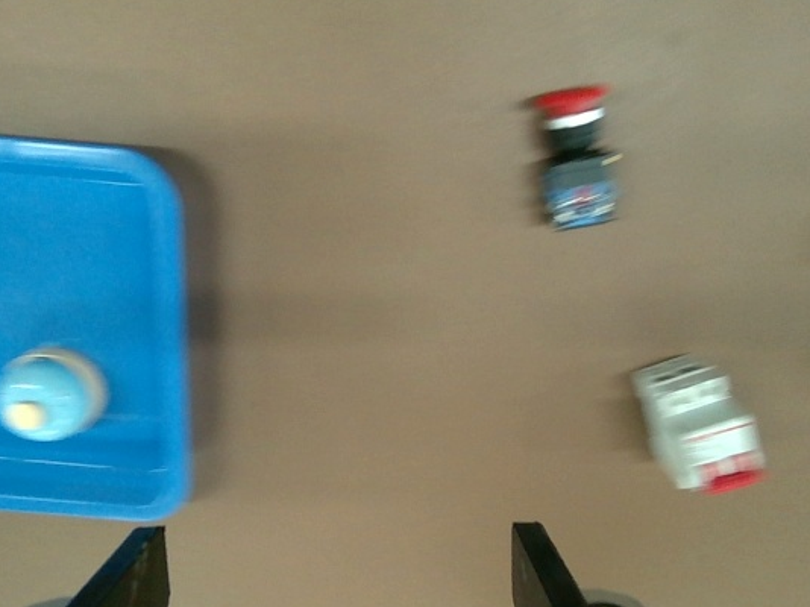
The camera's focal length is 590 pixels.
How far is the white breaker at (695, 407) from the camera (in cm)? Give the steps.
True size ≈ 8.9 cm
Edge pixels: (681, 356), (718, 490)
Size in pixels = √((718 − 681)² + (490 − 356)²) = 139 px
Distance = focal length × true size / size in pixels = 590 × 8.9 / 139 = 37.8 cm
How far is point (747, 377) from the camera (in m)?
0.414
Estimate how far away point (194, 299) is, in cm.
39.9
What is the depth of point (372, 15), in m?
0.339
